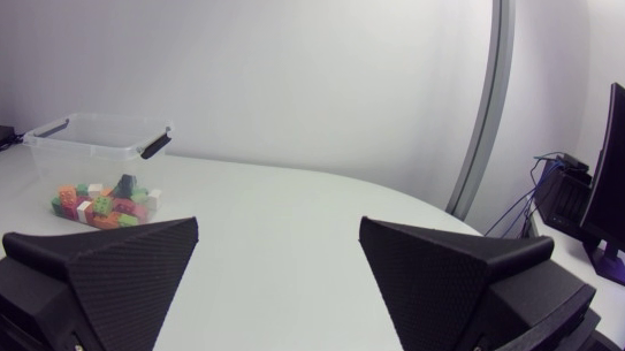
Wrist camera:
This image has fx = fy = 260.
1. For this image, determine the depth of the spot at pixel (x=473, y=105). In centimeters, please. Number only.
80.9
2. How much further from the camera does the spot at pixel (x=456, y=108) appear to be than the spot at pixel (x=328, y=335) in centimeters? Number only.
50.3
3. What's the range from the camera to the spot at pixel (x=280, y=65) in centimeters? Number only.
67.2
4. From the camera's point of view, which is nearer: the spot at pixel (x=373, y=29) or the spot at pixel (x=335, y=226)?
spot at pixel (x=335, y=226)
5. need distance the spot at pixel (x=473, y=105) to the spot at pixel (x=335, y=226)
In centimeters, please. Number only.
70.4
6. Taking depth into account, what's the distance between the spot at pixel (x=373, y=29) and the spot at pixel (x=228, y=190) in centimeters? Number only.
59.9
